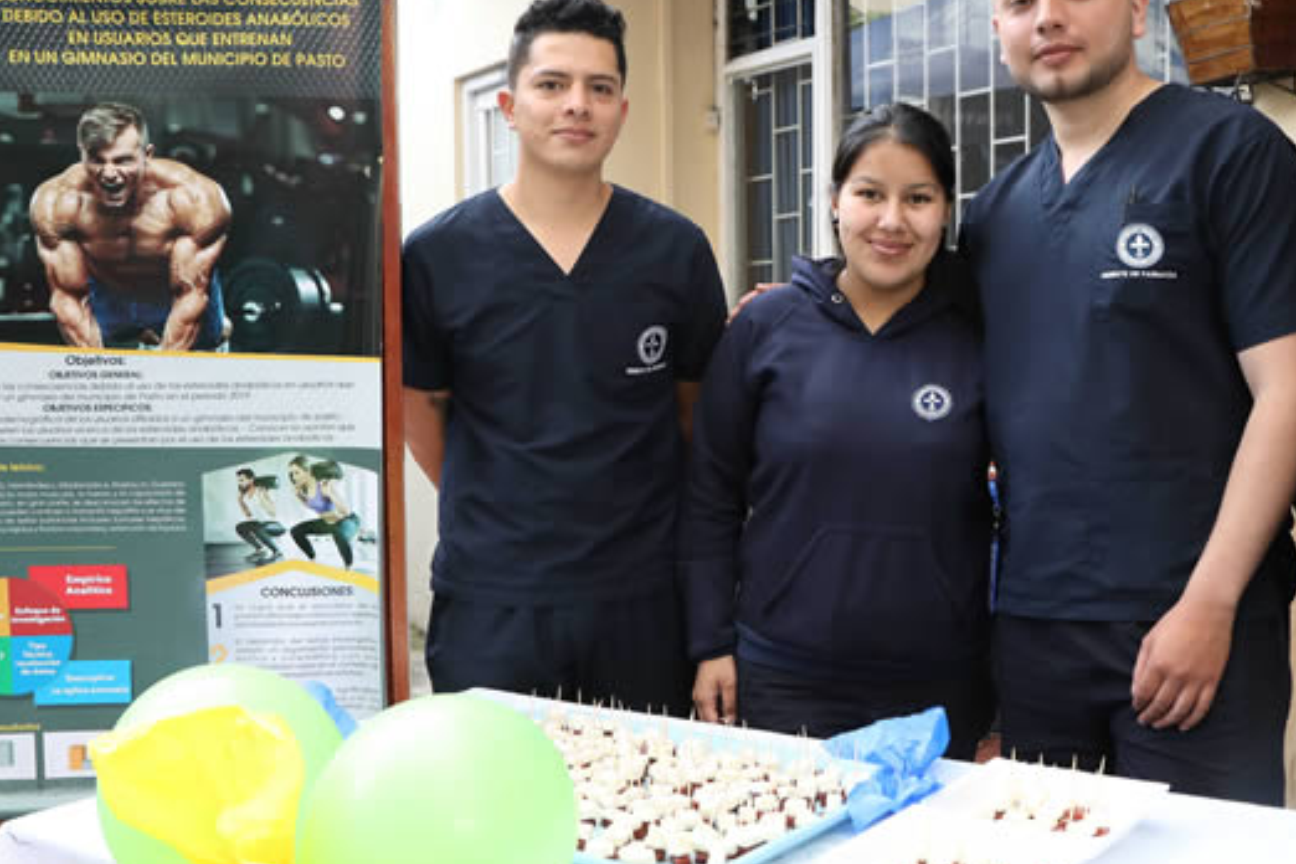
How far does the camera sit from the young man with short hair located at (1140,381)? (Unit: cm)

About 185.6 centimetres

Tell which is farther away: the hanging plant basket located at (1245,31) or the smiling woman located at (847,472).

The hanging plant basket

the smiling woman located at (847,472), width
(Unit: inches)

About 15.1 inches

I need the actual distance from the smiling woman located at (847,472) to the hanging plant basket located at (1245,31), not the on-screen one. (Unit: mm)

About 1351 millimetres

